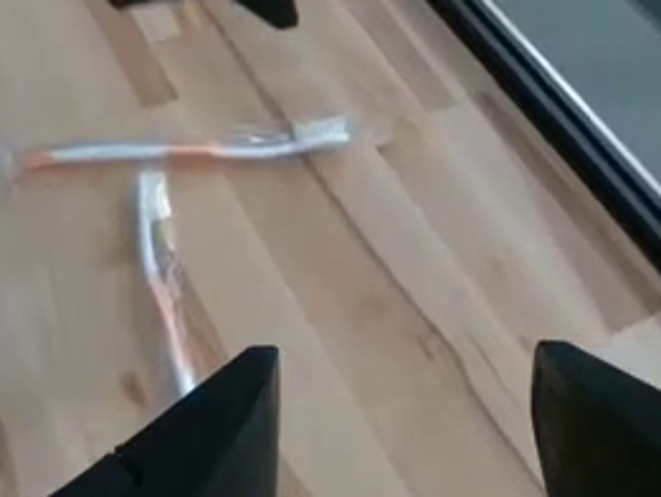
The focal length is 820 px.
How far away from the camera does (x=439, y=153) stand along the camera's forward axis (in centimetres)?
48.6

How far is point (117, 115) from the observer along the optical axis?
0.489 m

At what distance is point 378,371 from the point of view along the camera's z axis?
16.05 inches

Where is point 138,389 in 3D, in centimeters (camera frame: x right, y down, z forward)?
(-9.2, 6.7, 39.6)

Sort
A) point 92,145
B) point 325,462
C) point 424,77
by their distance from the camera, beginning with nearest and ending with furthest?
point 325,462, point 92,145, point 424,77

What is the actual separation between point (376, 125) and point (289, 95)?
56 mm

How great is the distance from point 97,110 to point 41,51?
62mm

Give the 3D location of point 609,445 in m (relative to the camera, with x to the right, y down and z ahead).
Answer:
(0.030, 0.021, 0.088)

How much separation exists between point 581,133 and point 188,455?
0.449 meters

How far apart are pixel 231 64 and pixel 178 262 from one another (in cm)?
14.7

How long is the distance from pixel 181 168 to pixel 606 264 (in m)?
0.242

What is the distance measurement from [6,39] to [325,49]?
200 mm

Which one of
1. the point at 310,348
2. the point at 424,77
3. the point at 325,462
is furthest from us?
the point at 424,77

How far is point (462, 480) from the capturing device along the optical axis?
0.380 m

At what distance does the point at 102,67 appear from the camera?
51.0 centimetres

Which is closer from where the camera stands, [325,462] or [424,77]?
[325,462]

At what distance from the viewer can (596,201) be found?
1.548 ft

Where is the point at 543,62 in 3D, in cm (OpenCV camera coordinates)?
(13.5, -11.8, 52.4)

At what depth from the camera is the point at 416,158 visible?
483 millimetres

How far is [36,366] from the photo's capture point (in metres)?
0.399

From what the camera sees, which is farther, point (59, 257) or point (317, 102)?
point (317, 102)

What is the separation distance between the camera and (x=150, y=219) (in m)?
0.442

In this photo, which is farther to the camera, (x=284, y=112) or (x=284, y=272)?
(x=284, y=112)
